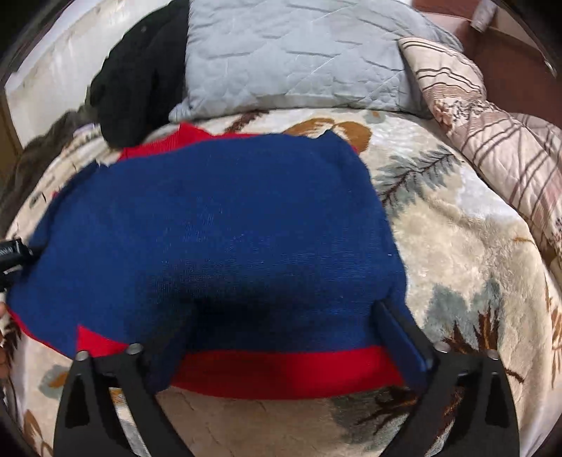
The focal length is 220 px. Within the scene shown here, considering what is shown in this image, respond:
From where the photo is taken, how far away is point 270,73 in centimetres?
26.5

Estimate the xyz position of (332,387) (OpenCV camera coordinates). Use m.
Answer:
(0.022, 0.069, 0.083)

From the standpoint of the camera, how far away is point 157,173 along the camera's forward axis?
0.514ft

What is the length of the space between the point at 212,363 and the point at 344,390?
0.065 metres

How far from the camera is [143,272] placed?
0.106 metres

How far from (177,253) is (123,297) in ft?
0.148

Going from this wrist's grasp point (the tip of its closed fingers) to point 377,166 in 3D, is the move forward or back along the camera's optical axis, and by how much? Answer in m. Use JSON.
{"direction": "forward", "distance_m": 0.075}

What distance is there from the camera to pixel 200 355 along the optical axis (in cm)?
9.1

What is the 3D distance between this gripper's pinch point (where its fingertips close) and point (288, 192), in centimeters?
6.8

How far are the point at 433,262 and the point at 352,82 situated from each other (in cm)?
32.1

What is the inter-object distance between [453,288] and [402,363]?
8.4 centimetres

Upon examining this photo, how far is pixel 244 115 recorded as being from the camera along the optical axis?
12.19 inches

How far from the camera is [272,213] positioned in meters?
0.126

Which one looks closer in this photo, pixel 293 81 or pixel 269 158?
pixel 269 158

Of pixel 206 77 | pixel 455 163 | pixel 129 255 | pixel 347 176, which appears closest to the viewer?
pixel 129 255

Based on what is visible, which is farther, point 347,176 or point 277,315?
point 347,176

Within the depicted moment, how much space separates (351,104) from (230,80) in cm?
20.8

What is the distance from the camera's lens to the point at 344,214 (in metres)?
0.127

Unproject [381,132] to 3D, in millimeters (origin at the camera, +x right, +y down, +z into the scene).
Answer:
(137, -153, 255)

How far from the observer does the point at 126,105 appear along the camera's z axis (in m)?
0.249

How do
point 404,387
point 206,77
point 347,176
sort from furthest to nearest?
point 206,77
point 347,176
point 404,387

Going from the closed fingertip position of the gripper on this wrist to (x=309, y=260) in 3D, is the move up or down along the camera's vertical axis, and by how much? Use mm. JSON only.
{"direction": "up", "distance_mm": 27}

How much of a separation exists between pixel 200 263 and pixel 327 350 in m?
0.078

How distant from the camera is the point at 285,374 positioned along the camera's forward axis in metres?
0.087

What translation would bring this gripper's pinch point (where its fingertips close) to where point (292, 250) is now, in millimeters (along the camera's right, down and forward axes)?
(3, -31, -18)

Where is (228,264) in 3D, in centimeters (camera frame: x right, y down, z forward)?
(-2.8, 1.2, 10.7)

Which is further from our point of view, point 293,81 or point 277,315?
point 293,81
